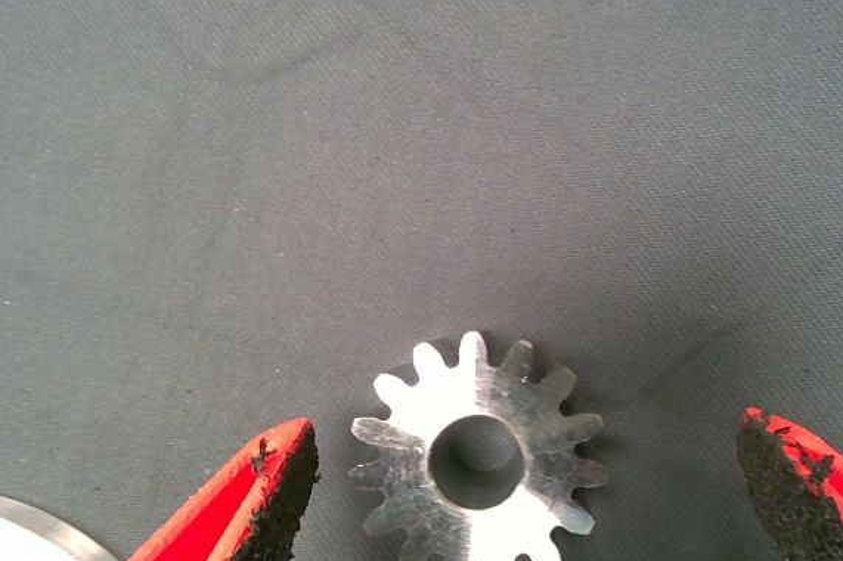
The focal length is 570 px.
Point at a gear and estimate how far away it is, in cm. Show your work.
Pixel: (467, 536)
Endpoints: (371, 462), (595, 462)
Size in pixels = 595 - 371 = 224 px
True size ≈ 3.9 cm
Distance from the camera = focal length * true size / size in pixels = 570 * 3.9 / 224 = 9.9 cm
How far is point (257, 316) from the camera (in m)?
0.116
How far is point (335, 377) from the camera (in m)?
0.115
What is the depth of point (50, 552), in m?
0.109
